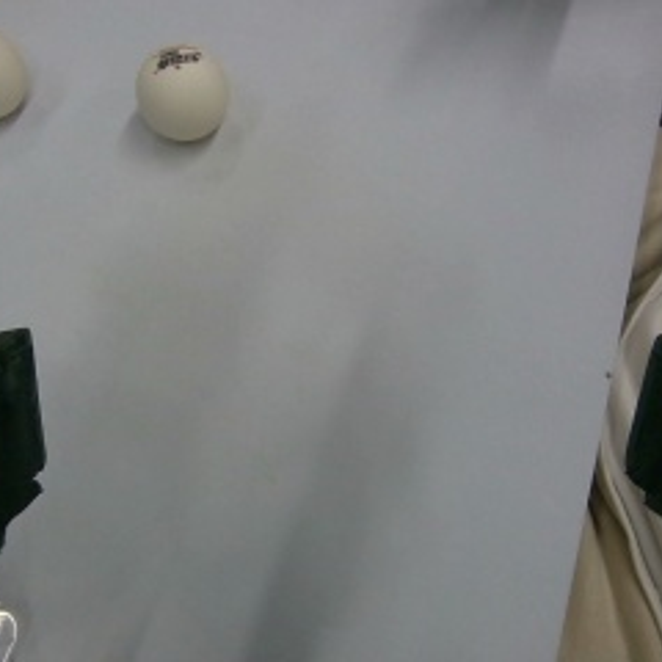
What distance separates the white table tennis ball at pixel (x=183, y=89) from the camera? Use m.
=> Roughly 0.244 m.
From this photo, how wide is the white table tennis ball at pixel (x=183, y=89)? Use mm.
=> I'd say 38 mm.
